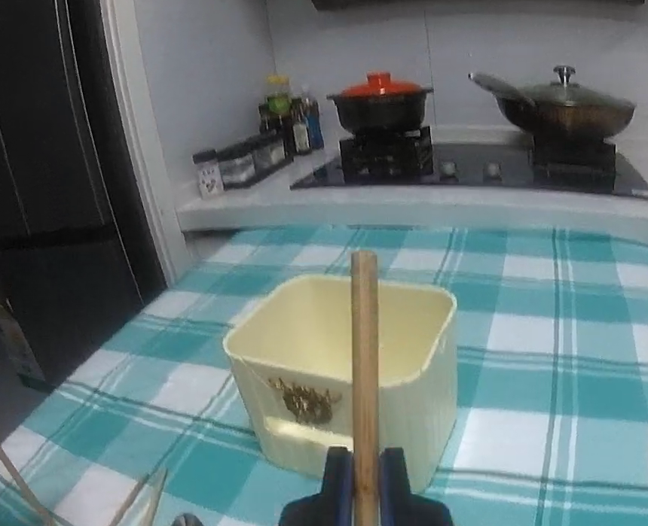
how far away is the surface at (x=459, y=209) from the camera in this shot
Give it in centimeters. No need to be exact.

77 centimeters

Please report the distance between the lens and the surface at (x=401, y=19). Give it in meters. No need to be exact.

1.18 meters

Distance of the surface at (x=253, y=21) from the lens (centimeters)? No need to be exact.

124 centimeters

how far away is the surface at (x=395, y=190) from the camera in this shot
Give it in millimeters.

881 millimeters

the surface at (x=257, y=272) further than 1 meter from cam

no

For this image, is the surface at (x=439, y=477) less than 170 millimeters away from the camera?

no

